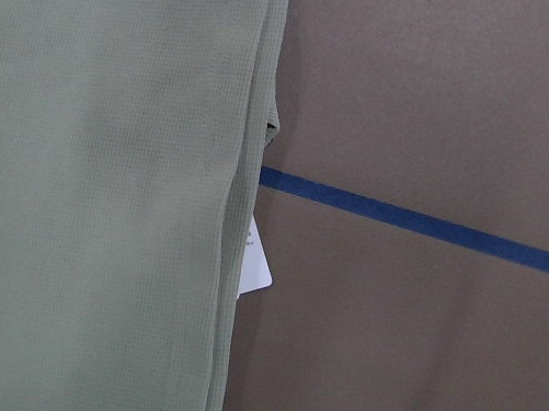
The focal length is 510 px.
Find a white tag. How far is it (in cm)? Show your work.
Location: (254, 277)
Edge pixels: (255, 221), (255, 289)
Apparent size = 289 - 221 = 68 px
Physical size: about 3.5 cm
Depth = focal length * physical size / apparent size = 510 * 3.5 / 68 = 26.2 cm
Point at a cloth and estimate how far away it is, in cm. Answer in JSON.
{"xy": [69, 61], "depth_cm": 27.4}
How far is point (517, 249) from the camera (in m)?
0.253
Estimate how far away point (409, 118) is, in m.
0.263
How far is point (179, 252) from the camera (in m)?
0.255
